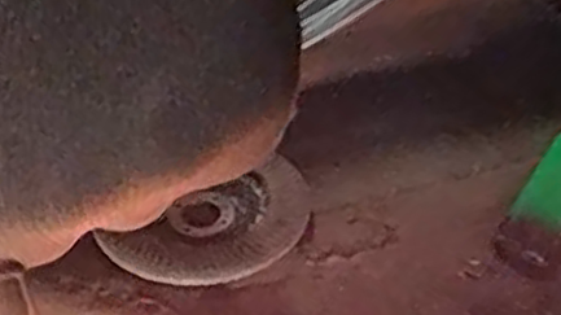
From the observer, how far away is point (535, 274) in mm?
356

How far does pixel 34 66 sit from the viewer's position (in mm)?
157

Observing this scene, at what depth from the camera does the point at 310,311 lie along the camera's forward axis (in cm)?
33.8

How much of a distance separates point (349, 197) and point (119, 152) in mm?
226

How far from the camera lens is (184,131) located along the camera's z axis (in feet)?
0.569

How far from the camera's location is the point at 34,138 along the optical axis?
161 mm

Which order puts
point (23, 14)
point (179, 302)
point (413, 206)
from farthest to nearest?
point (413, 206)
point (179, 302)
point (23, 14)

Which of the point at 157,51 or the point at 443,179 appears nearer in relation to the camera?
the point at 157,51

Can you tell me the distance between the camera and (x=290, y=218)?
35.9 centimetres

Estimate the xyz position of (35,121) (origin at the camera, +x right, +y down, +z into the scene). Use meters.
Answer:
(-0.043, -0.006, 0.160)

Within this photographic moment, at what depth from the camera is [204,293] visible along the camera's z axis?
0.339 metres

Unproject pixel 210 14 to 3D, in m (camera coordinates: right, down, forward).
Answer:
(-0.013, -0.027, 0.172)

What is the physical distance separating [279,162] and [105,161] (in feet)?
0.733

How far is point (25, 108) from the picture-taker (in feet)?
0.521

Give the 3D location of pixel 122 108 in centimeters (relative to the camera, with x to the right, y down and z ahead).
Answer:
(-2.9, -0.9, 16.6)

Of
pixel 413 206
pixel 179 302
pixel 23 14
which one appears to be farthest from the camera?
pixel 413 206

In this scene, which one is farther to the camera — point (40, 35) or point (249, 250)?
point (249, 250)

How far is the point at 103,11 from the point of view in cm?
16.0

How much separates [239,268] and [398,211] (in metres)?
0.078

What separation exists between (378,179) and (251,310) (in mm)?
95

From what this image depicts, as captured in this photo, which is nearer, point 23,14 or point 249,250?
point 23,14

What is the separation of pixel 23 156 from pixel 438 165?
276 mm

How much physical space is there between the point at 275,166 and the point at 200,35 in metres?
0.214
